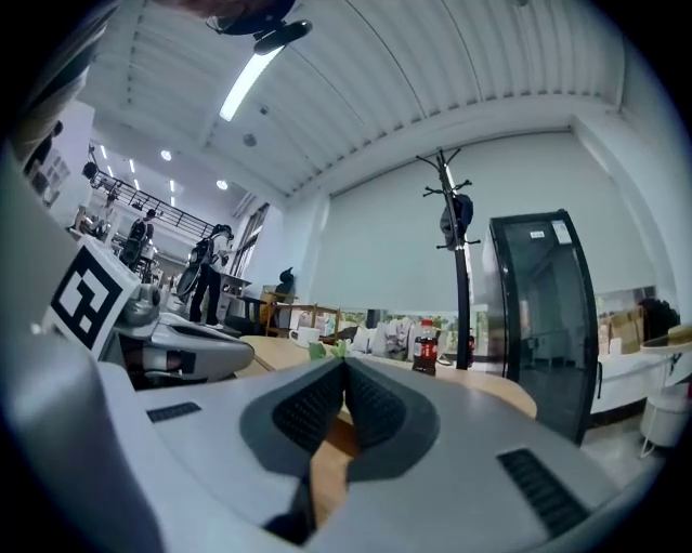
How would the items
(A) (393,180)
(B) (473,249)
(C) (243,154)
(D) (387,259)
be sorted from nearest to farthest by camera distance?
(B) (473,249) → (D) (387,259) → (A) (393,180) → (C) (243,154)

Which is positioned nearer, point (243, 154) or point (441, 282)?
point (441, 282)

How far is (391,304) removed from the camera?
4.503 ft

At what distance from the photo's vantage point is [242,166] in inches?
93.54

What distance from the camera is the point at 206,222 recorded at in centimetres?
592.3

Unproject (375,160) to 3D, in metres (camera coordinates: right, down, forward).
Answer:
(0.390, -1.566, 1.921)

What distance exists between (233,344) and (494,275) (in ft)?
2.92

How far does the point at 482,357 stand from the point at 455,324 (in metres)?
0.32

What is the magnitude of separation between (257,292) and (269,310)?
4.617 feet

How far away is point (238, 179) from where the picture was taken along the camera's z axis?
2.38 meters

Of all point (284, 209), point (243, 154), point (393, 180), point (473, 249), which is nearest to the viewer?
point (473, 249)

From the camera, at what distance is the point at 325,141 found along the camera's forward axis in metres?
1.95

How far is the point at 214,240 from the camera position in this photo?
1894 mm

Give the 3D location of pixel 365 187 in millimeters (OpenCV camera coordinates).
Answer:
(271, -1250, 2127)

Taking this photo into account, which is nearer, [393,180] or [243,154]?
[393,180]

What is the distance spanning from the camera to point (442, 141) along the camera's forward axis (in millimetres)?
1428

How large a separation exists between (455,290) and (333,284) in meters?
1.26

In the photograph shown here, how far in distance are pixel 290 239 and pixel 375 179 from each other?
5.110 feet

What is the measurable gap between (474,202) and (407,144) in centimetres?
114.2

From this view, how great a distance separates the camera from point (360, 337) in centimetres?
124.9

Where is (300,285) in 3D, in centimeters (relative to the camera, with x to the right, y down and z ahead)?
(-57.1, 10.9, 201.0)

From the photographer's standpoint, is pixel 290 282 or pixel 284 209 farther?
pixel 284 209

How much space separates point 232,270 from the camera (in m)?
5.83
